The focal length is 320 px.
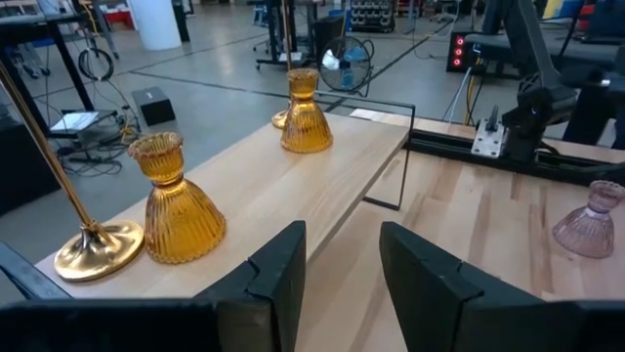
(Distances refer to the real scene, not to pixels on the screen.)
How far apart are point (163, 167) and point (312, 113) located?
0.21 m

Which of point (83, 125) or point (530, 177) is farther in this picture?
point (83, 125)

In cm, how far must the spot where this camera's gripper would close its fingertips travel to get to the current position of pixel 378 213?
42.3

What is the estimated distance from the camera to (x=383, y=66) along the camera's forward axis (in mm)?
4188

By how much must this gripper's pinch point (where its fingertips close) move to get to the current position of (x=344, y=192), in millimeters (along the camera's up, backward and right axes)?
(5, -218, 20)

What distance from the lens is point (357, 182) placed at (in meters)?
0.34

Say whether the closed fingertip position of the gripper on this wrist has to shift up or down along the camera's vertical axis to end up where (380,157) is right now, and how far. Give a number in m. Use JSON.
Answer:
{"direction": "up", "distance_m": 0.044}

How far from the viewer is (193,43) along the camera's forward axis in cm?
554.4

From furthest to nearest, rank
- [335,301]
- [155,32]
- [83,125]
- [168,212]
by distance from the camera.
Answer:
[155,32], [83,125], [335,301], [168,212]

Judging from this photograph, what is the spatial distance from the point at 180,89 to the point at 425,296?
4.21 meters

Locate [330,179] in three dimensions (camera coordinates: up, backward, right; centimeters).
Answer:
(-0.1, -34.8, 1.7)

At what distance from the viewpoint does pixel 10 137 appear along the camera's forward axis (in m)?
1.86

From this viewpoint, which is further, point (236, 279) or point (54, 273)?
point (54, 273)

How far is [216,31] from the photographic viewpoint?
604.3cm

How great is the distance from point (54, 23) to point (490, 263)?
3.32 m

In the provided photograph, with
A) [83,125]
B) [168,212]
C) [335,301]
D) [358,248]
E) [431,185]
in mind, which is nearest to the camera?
[168,212]

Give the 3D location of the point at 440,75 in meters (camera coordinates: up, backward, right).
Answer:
(1.252, -3.826, 1.527)

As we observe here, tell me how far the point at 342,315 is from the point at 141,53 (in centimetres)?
602.4

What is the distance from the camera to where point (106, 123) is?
299.6cm

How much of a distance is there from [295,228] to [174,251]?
0.629 feet

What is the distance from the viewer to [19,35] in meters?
2.32

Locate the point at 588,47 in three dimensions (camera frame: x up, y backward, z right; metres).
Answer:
(0.332, -0.790, 0.689)

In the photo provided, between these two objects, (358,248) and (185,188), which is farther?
(358,248)

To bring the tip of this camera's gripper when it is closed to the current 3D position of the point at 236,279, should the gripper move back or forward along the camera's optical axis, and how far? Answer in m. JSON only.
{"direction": "back", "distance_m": 0.044}

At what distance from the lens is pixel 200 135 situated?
8.912 feet

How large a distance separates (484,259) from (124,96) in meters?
4.00

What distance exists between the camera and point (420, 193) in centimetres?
56.1
